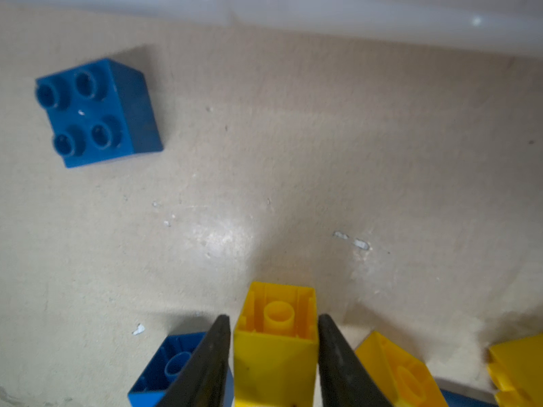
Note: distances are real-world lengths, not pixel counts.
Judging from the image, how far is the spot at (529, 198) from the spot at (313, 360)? 4.1 in
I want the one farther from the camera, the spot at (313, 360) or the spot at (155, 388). the spot at (155, 388)
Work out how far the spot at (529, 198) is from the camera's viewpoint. 3.5 in
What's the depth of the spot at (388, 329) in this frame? 4.5 in
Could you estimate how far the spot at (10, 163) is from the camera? 4.7 in
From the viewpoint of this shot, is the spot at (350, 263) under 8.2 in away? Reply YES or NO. YES
